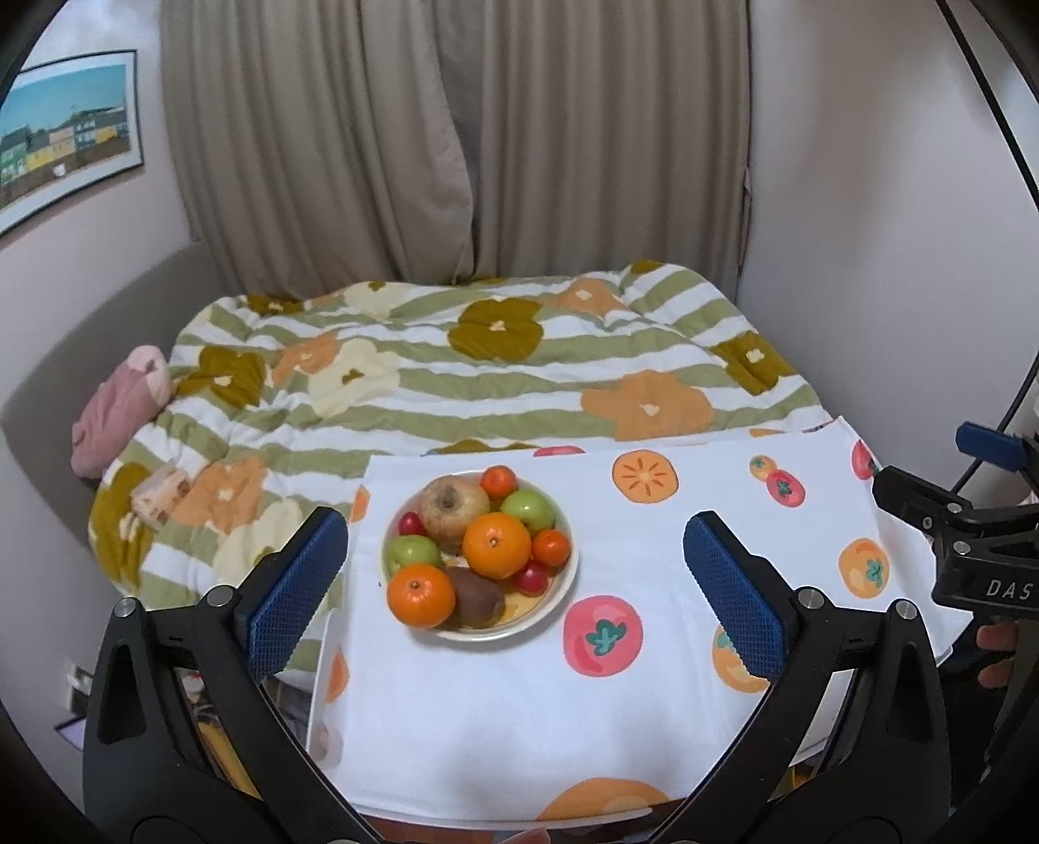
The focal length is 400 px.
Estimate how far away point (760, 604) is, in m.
0.07
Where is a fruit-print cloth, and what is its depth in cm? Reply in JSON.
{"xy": [648, 701], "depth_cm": 25.3}
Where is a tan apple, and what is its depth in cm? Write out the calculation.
Location: (452, 508)
Opposite edges: (427, 534), (479, 480)
Size in pixels = √((479 - 427)² + (534 - 480)²) = 75 px
Physical size ≈ 7.4 cm
Distance = focal length × physical size / size in pixels = 400 × 7.4 / 75 = 39.5 cm
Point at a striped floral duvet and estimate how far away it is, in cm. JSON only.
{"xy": [454, 376], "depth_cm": 92.8}
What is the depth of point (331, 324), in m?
1.19
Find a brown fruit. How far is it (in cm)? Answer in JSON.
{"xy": [476, 600], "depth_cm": 31.0}
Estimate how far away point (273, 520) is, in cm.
62.8
